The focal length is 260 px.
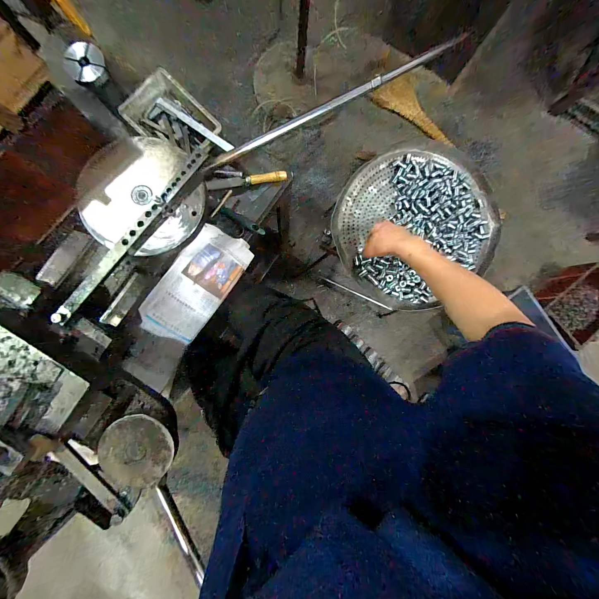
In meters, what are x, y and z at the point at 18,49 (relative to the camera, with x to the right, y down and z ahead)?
(-0.403, -0.359, 0.371)

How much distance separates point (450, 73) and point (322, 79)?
25.68 inches

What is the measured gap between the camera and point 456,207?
610 mm

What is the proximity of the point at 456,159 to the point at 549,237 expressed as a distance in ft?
2.097

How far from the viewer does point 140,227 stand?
0.392 meters

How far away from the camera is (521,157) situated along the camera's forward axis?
5.264 ft

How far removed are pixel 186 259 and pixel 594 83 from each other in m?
2.025

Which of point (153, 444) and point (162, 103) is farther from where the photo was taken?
point (162, 103)

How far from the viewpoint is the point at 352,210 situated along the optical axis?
2.048 ft

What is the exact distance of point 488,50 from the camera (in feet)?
4.075

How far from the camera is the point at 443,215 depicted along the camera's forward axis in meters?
0.612

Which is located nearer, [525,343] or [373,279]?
[525,343]

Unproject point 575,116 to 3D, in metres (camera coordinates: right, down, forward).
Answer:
(1.426, -0.948, 1.338)

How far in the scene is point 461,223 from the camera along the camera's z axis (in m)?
0.610

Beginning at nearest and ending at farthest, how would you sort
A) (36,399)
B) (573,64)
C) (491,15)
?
1. (36,399)
2. (491,15)
3. (573,64)

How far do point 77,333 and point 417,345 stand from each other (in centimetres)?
122.4

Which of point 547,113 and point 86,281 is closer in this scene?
point 86,281

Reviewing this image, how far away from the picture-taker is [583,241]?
1.247 meters

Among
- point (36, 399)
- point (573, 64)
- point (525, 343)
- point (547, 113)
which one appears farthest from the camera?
point (547, 113)

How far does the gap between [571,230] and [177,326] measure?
1.782 metres

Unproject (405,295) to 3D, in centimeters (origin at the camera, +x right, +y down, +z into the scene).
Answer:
(24.7, -0.9, 60.5)

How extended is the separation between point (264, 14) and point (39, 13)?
3.334ft

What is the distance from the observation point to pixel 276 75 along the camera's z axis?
1200 millimetres
